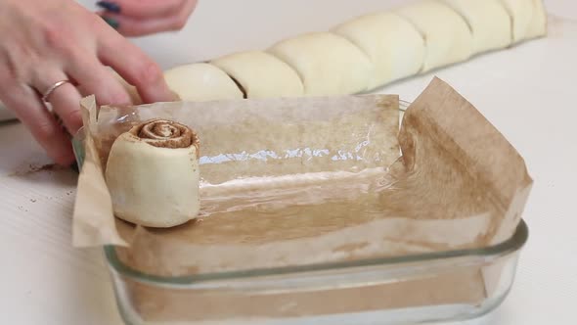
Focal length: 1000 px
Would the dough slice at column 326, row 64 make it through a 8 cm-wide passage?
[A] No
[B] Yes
B
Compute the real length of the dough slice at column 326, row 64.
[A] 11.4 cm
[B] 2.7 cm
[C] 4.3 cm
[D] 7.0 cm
D
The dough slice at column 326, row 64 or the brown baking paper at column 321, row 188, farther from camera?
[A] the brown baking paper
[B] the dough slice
B
